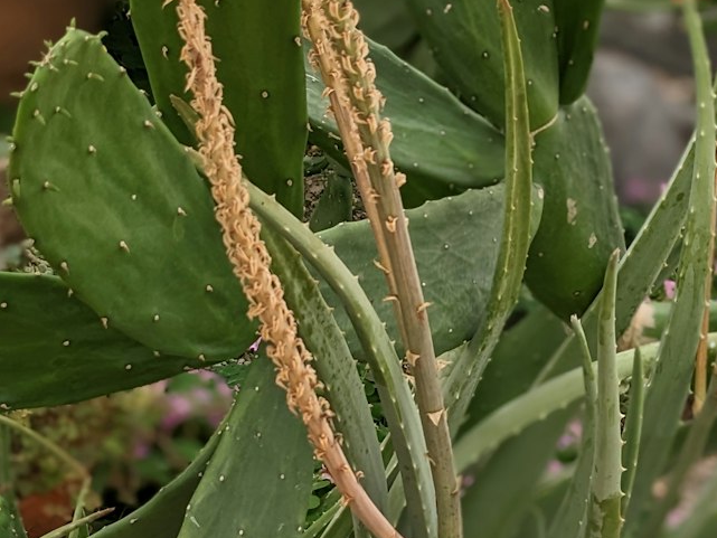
- what depth is the dried flower stalk at (239,203) at
(Unit: centimetres)
- Roughly 101.0 centimetres.
